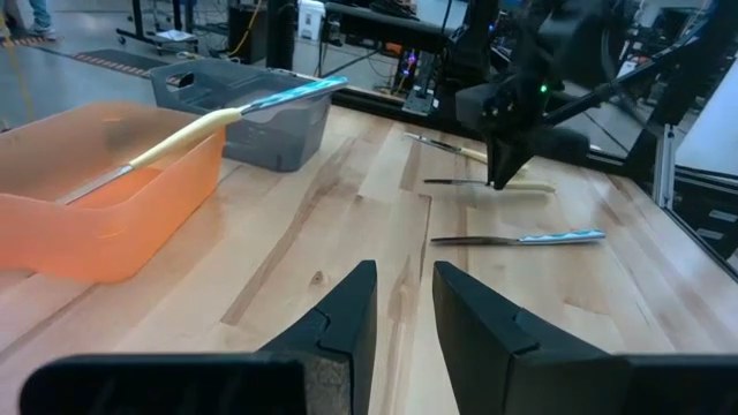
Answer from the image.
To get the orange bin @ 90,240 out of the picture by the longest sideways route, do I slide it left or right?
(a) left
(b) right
b
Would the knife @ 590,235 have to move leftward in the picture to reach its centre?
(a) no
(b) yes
b
